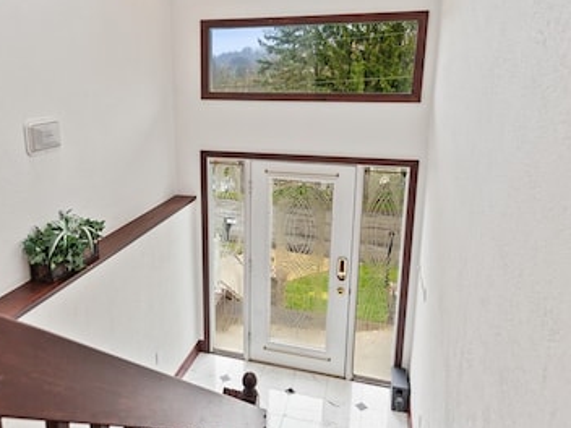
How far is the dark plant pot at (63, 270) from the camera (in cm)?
228.3
